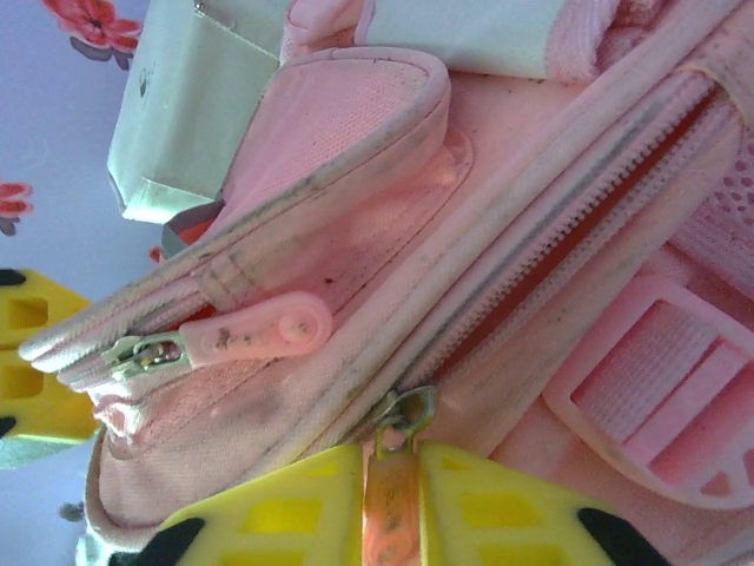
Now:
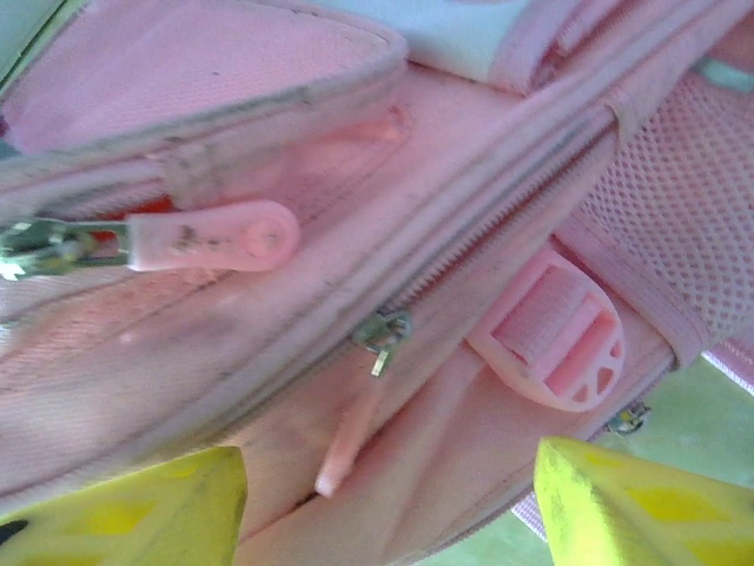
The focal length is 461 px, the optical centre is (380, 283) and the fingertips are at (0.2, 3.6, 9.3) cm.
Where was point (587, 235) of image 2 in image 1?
[734, 244]
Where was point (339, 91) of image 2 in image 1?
[348, 168]
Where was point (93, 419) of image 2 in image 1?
[192, 476]
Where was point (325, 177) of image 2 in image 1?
[376, 242]
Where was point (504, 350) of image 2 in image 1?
[585, 420]
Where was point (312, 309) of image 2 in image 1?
[329, 390]
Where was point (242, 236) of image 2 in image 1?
[273, 329]
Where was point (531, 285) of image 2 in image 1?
[630, 329]
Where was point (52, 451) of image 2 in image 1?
[173, 497]
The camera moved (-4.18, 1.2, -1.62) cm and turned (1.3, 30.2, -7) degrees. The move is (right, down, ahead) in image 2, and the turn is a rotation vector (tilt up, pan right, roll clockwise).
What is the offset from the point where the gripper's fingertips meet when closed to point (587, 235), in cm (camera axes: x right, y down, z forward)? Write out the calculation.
Match in image 1: (734, 244)
Lens distortion: small
With the camera's turn undone = (734, 244) rotated by (-1.3, -30.2, 7) degrees = (441, 283)
Shift in x = 441 - 587 = -146 px
Pixels from centre = 441 - 380 = 61 px
Depth = (focal length * move right - pixels from centre * move ahead) / shift = (461 * (-4.18) - 61 * (-1.62)) / (-146) = (-1926.98 - (-98.82)) / (-146) = -1828.16 / (-146) = 12.5 cm
Right of the camera = (x - centre x) * depth / focal length = (587 - 380) * 12.5 / 461 = 5.6 cm
Down from the camera = (y - centre y) * depth / focal length = (235 - 283) * 12.5 / 461 = -1.3 cm
From the fingertips = (right, down, depth) - fingertips = (5.6, -1.3, 12.5) - (0.2, 3.6, 9.3) = (5.4, -4.9, 3.2) cm
Would closing now pinch that exact spot? no
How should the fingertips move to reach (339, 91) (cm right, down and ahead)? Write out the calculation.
Match in image 1: (348, 168)
Lens distortion: small
With the camera's turn undone = (348, 168) rotated by (-1.3, -30.2, 7) degrees = (87, 138)
Shift in x = 87 - 339 = -252 px
Pixels from centre = 87 - 380 = -293 px
Depth = (focal length * move right - pixels from centre * move ahead) / shift = (461 * (-4.18) - (-293) * (-1.62)) / (-252) = (-1926.98 - 474.66) / (-252) = -2401.64 / (-252) = 9.5 cm
Right of the camera = (x - centre x) * depth / focal length = (339 - 380) * 9.5 / 461 = -0.8 cm
Down from the camera = (y - centre y) * depth / focal length = (91 - 283) * 9.5 / 461 = -4.0 cm
From the fingertips = (right, down, depth) - fingertips = (-0.8, -4.0, 9.5) - (0.2, 3.6, 9.3) = (-1.0, -7.6, 0.2) cm
Would closing now pinch that exact spot? no
